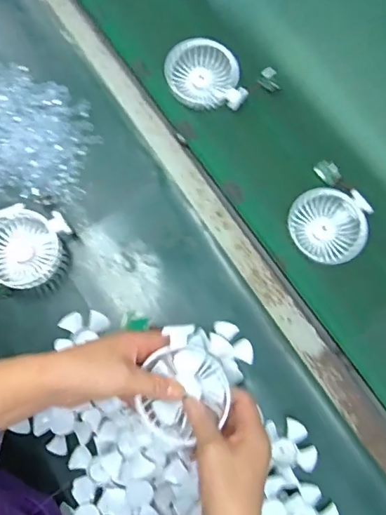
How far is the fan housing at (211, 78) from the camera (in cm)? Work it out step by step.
Edges: (164, 74), (239, 74)
Actual size ≈ 10.1 cm
Size in the image = 239 − 164 = 75 px
Focal length ≈ 470 px
Distance = focal length × actual size / size in the image = 470 × 10.1 / 75 = 63.3 cm
